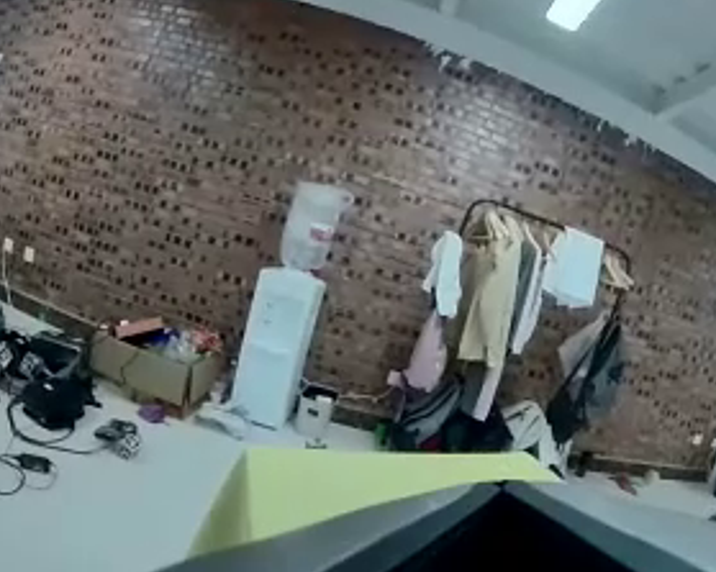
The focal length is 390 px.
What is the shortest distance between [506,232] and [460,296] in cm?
40.1

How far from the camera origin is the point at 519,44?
86.00 inches

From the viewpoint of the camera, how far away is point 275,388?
2.11 m

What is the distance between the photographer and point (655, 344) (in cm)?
223.5

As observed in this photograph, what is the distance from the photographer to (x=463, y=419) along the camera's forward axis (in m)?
1.89

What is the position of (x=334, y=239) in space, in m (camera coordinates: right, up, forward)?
(-0.140, 0.273, 2.371)

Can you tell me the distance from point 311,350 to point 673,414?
2737 mm

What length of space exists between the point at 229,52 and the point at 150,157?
80.7cm

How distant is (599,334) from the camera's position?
6.307ft

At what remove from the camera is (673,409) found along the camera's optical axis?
225.0cm

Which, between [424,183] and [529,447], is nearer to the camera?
[529,447]

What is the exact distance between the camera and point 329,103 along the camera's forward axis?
7.642 feet

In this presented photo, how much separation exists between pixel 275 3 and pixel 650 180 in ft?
9.24

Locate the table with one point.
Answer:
(329,483)

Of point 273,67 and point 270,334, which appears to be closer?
point 270,334

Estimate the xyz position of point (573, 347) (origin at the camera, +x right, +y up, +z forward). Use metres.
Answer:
(1.247, -0.369, 2.026)

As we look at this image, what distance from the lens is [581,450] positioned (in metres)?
2.31

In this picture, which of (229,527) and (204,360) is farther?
(204,360)
